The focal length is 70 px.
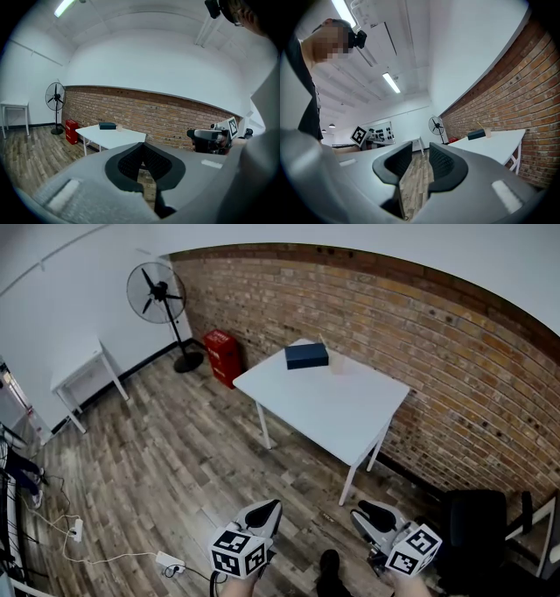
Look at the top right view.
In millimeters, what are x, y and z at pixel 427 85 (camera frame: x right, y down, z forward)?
(361, -1301, 3212)

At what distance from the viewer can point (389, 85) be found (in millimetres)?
2945

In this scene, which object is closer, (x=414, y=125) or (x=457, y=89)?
(x=457, y=89)

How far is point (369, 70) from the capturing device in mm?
1820

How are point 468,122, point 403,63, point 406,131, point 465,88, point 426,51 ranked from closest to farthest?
point 465,88
point 468,122
point 426,51
point 403,63
point 406,131

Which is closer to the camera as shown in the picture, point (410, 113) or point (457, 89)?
point (457, 89)

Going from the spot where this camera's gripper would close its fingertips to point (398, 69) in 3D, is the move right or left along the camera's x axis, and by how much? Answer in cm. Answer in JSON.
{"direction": "left", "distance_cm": 81.5}

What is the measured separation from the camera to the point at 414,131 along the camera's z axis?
10.815 ft

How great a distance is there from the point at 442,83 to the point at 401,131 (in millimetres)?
2987

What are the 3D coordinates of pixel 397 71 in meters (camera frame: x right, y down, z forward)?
(-0.859, -1.465, 2.186)

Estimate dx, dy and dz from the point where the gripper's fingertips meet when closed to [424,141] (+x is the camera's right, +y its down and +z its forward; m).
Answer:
(0.190, 1.478, 3.057)

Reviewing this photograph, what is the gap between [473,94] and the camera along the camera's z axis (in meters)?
0.852

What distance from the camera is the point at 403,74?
2.380m

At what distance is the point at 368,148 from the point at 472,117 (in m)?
1.402

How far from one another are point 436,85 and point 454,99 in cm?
97.3

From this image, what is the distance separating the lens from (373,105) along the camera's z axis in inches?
150.48

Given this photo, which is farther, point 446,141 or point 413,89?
point 413,89

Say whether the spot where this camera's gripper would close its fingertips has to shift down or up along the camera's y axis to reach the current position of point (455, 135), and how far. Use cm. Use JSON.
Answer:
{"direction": "down", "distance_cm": 78.0}

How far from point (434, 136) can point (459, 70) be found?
3.013 metres

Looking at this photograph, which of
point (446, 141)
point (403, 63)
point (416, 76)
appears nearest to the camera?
point (403, 63)

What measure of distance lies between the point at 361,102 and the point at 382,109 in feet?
6.057

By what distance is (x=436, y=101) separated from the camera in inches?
105.80

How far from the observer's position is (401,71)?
222.9 cm

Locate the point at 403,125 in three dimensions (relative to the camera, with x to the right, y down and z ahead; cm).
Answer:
(-92.3, 77.5, 341.3)

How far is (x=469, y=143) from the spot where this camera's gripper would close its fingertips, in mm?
915

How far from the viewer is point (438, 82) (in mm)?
1793

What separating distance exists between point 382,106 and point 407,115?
175.4 centimetres
